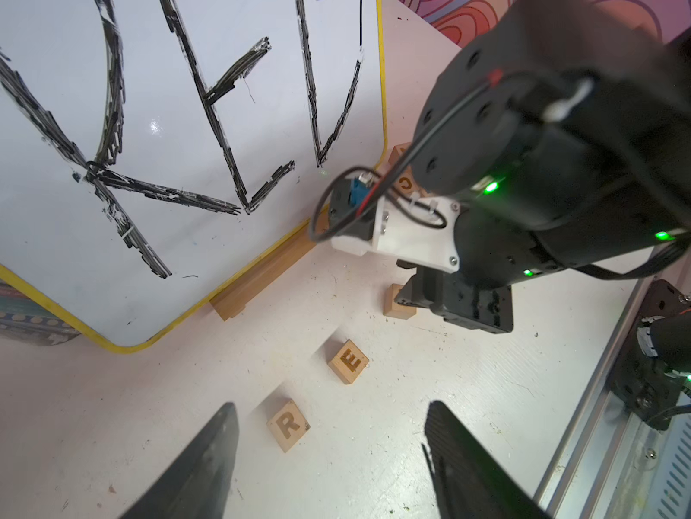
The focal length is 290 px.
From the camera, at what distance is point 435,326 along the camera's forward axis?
1.179ft

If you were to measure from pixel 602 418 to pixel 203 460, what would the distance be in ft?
1.50

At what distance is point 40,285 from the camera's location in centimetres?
17.4

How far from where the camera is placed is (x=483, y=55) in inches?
4.55

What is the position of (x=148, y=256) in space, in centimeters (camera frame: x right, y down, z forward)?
(-15.1, -0.2, 21.4)

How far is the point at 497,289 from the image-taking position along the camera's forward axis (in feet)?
0.73

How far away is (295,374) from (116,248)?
19.7 cm

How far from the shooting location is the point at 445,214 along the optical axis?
0.695 feet

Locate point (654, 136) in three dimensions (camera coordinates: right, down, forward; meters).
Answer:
(0.108, -0.040, 0.106)

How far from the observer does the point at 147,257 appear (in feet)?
0.70

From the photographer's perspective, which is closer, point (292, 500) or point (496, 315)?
point (496, 315)

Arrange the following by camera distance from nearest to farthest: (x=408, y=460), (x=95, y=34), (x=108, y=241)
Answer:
(x=95, y=34) → (x=108, y=241) → (x=408, y=460)

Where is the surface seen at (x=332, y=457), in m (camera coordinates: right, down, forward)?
(-0.013, 0.181, 0.287)

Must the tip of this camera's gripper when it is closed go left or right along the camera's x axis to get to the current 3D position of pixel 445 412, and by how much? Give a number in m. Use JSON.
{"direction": "right", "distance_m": 0.034}

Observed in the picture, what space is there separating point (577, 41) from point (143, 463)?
15.10 inches

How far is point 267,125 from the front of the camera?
238 mm

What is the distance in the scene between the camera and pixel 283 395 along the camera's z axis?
0.980 feet

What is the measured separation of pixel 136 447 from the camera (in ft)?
0.85

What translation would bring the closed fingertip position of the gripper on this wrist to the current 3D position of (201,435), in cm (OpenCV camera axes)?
(-3.4, -0.5, -1.9)

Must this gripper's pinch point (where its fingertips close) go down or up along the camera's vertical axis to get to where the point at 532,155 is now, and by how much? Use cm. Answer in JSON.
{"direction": "up", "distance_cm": 8.5}

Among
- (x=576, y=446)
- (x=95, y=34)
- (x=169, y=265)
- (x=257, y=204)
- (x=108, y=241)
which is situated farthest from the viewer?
(x=576, y=446)

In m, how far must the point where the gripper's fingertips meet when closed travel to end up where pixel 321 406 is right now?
0.23

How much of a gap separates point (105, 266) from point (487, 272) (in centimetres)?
26.6

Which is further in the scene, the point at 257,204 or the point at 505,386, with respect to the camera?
the point at 505,386

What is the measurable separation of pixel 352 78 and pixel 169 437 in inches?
14.32

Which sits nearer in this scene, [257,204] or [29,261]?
[29,261]

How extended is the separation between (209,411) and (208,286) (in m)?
0.12
